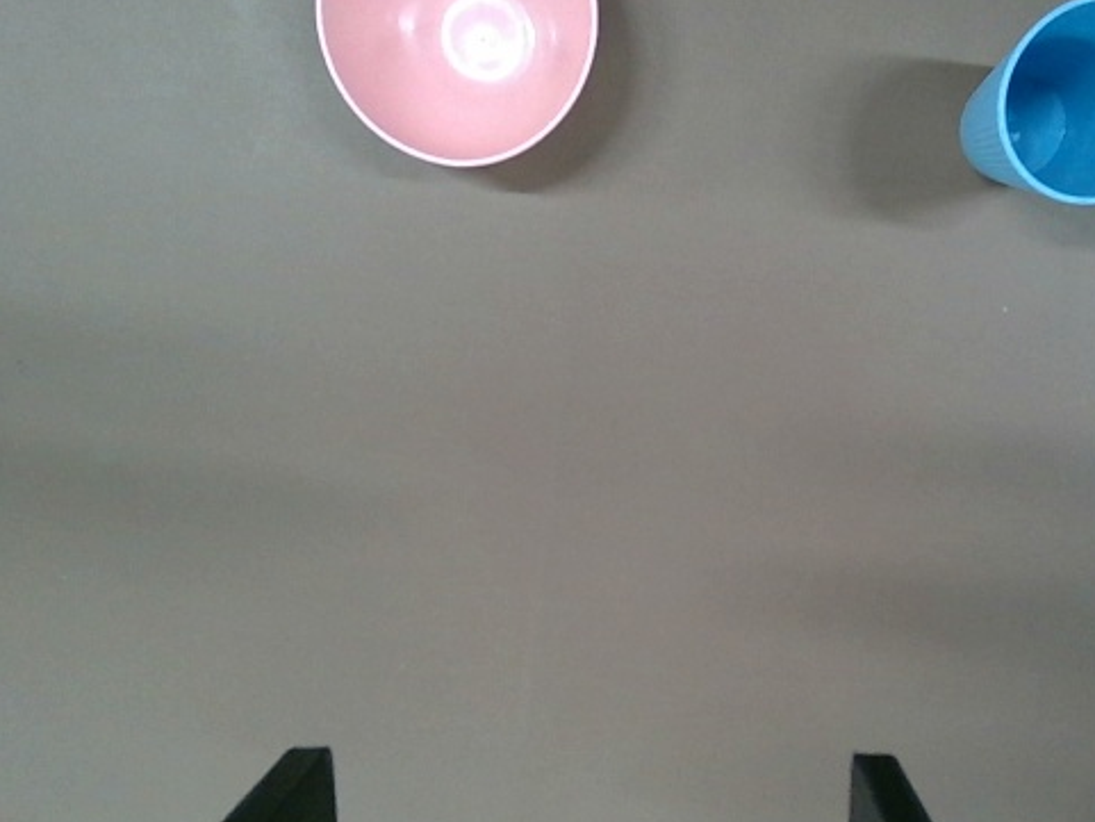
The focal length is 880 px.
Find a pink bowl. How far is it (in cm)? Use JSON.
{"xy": [454, 5], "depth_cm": 45.3}
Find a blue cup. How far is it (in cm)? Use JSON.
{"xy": [1087, 112], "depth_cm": 43.6}
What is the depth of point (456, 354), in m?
0.510
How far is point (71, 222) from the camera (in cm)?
50.2
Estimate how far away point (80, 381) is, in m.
0.525
